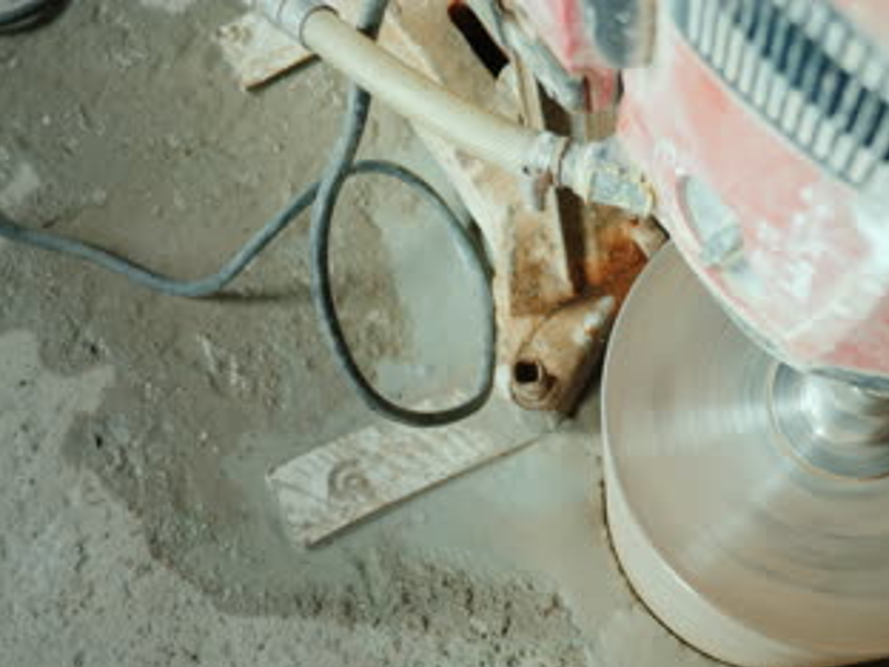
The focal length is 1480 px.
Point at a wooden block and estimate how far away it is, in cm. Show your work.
Pixel: (391, 468)
Opposite edges: (280, 505), (539, 420)
Size in pixels = sqrt((539 - 280)^2 + (505 - 420)^2) = 273 px
True size ≈ 15.0 cm
Distance = focal length * true size / size in pixels = 1480 * 15.0 / 273 = 81.3 cm
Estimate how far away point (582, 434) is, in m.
0.829
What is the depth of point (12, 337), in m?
0.876
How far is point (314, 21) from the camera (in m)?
0.616
